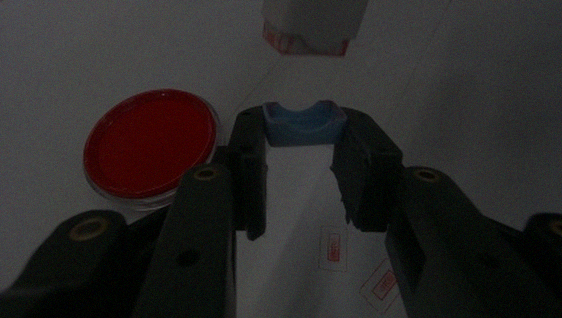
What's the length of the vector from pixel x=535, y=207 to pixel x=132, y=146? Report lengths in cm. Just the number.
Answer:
22.1
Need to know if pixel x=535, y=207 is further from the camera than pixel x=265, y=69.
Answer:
No
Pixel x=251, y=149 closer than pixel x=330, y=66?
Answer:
Yes
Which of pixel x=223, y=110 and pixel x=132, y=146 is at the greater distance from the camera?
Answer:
pixel x=223, y=110
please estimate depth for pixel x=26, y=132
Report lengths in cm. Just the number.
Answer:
19.4
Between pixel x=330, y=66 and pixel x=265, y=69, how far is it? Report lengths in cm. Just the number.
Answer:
4.8
